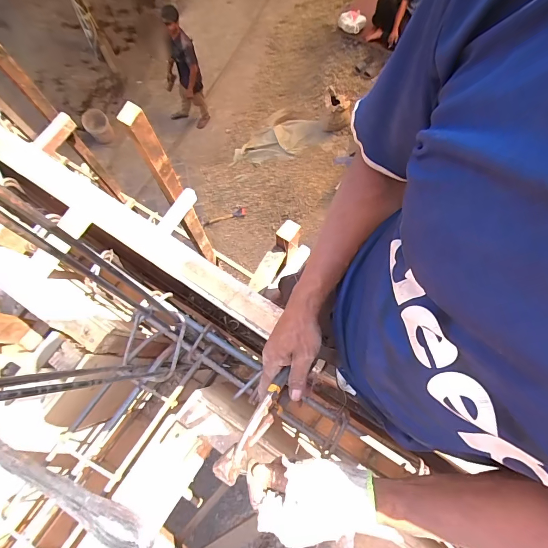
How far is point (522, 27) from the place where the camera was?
6.41 inches

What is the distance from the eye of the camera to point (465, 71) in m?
0.195

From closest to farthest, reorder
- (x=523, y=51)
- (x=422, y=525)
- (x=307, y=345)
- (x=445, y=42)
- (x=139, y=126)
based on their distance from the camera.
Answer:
1. (x=523, y=51)
2. (x=445, y=42)
3. (x=422, y=525)
4. (x=307, y=345)
5. (x=139, y=126)

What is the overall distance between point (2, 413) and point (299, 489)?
1.910 feet

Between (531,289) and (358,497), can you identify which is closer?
(531,289)

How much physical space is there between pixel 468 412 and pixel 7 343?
3.963 ft

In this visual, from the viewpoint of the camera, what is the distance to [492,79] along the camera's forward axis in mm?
176

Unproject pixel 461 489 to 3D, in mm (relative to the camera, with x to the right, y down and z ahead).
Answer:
(182, 209, 320)

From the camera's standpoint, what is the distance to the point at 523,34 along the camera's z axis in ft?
0.535

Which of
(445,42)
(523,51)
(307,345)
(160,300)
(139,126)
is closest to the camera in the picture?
(523,51)

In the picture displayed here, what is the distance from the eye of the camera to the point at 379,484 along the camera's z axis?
0.338 m

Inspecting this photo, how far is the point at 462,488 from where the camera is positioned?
1.051ft

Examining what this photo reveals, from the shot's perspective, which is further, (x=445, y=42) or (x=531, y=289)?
(x=445, y=42)

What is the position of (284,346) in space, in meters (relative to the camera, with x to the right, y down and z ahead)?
(0.013, 0.090, 0.412)

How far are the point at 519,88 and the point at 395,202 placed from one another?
242 mm

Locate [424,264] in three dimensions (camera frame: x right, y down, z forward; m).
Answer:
(0.101, -0.006, 0.224)

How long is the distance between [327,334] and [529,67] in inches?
17.85

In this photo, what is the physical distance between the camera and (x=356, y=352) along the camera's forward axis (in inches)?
15.70

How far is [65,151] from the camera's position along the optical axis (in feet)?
7.608

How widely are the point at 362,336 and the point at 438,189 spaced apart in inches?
8.44

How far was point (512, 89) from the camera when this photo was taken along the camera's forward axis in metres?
0.163

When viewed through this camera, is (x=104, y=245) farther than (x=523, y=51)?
Yes

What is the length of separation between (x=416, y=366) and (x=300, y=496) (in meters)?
0.181
